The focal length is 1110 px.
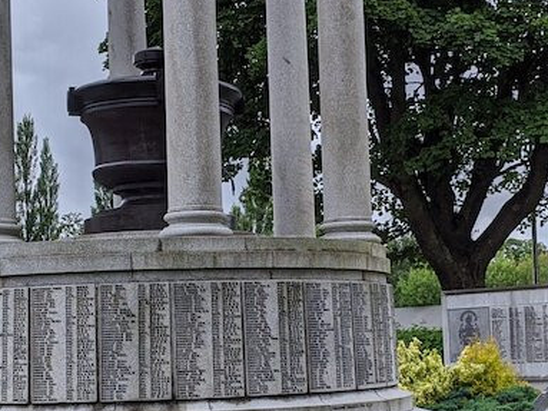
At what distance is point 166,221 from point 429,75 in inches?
762

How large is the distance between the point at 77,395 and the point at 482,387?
34.7 ft

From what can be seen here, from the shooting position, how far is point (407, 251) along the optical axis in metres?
35.1

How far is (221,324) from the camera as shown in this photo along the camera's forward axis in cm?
1075

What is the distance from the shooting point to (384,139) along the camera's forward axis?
1134 inches

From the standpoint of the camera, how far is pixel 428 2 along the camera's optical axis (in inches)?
1096

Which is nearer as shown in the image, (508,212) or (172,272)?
(172,272)

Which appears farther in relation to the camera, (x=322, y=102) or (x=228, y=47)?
(x=228, y=47)

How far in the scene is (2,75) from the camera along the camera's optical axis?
12602 millimetres

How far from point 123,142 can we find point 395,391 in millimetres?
4397

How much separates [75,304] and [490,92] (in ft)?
64.6

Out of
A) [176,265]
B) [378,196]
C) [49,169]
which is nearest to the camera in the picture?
[176,265]

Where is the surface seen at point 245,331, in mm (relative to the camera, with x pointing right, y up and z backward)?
(-282, -1233, -10849)

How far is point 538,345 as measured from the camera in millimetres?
24930

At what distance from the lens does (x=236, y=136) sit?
2918 cm

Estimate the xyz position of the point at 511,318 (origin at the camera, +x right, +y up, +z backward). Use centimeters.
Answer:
(536, -256, -2521)

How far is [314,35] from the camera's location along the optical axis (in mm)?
26971

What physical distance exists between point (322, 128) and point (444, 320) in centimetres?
1395

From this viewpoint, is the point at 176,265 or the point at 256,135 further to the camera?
the point at 256,135

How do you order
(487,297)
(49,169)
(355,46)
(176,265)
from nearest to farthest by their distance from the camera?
(176,265) < (355,46) < (487,297) < (49,169)

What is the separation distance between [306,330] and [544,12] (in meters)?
18.6

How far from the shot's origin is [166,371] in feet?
34.5

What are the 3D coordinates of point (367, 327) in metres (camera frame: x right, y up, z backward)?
(1.00, -1.31, -11.96)
